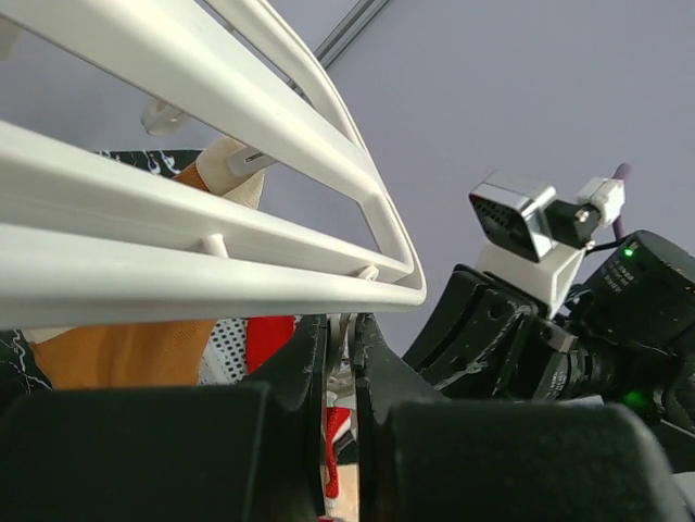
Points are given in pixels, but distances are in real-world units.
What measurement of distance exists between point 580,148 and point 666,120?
107 millimetres

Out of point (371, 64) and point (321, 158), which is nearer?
point (321, 158)

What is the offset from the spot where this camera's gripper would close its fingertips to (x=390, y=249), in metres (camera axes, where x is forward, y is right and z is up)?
(0.037, 0.020, 0.026)

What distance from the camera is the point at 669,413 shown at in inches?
10.13

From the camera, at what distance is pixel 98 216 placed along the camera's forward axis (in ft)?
0.208

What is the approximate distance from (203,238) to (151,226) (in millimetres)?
11

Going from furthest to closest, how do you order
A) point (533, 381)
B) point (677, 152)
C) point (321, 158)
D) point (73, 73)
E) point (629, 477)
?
point (677, 152) > point (73, 73) > point (533, 381) > point (321, 158) > point (629, 477)

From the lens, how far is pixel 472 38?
0.653 metres

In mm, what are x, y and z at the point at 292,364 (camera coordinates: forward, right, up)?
(92, -12, -22)

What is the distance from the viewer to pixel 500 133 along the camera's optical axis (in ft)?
2.197

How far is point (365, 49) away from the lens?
0.729 meters

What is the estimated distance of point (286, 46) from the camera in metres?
0.185

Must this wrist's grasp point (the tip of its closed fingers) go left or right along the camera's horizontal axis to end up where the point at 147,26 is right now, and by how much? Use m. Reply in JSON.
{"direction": "left", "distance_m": 0.040}

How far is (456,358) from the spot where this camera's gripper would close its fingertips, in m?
0.100

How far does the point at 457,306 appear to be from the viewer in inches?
9.40

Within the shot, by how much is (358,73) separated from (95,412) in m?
0.793

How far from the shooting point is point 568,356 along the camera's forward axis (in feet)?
0.803

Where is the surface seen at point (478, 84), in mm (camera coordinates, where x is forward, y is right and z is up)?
(666, 204, 286)

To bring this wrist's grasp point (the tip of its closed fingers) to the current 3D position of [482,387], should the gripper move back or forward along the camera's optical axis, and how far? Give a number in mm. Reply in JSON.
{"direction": "forward", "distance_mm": 80}

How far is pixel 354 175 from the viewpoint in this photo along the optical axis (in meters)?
0.183

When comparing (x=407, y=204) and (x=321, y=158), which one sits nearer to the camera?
(x=321, y=158)

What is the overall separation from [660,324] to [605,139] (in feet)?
1.538

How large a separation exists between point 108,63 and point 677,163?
0.711m

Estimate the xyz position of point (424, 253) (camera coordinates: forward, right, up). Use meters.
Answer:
(0.777, 0.137, 0.020)

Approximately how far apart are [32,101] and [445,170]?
583 millimetres

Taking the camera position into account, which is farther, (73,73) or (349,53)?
(349,53)

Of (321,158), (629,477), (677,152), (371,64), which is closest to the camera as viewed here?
(629,477)
